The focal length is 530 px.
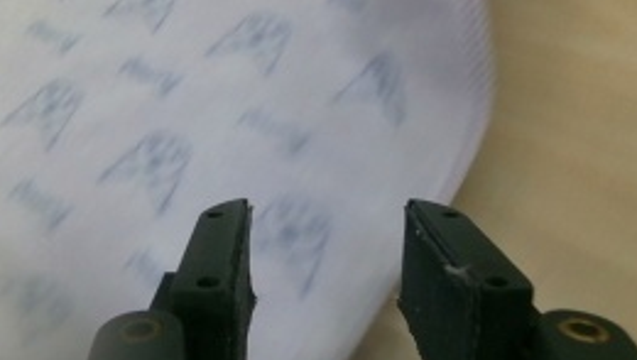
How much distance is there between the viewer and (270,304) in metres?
0.145

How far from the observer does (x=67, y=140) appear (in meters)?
0.182

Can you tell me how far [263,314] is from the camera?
14.2 cm

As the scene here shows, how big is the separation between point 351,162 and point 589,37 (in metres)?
0.091

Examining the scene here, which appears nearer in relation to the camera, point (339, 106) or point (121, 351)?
point (121, 351)

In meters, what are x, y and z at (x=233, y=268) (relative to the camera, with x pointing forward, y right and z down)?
(0.080, -0.013, 0.013)

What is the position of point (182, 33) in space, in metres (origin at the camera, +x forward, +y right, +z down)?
(0.207, -0.053, -0.057)

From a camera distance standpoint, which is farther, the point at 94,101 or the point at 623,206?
the point at 94,101

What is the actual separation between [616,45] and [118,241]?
0.172 meters

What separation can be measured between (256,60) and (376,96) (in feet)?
0.154

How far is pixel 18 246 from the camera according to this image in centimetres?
16.2

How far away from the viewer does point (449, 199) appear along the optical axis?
0.520ft

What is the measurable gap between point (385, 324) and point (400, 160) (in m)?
0.053

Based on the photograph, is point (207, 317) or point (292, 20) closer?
point (207, 317)

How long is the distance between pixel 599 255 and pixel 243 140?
0.110 metres

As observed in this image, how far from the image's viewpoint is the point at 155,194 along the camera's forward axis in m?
0.169

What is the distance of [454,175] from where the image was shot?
16.3 centimetres

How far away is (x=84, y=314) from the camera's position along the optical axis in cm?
15.0

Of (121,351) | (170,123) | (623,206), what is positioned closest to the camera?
(121,351)

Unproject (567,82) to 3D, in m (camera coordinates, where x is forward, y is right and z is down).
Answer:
(0.178, 0.079, -0.031)

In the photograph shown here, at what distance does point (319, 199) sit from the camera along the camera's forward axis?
16.6 centimetres

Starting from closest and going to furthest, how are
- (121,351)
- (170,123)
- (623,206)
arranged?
1. (121,351)
2. (623,206)
3. (170,123)

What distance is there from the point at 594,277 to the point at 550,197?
26 mm
